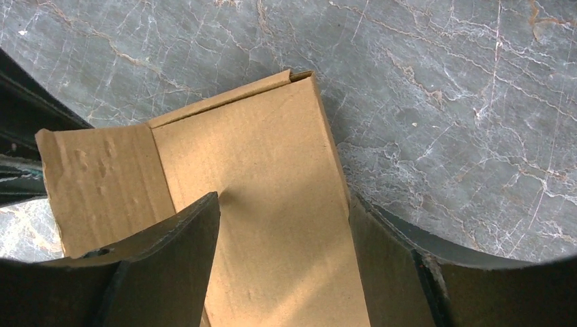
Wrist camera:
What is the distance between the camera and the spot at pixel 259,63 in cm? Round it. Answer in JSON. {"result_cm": 20}
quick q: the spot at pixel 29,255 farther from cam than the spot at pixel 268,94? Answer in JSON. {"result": true}
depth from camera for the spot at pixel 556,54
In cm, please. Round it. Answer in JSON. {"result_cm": 18}
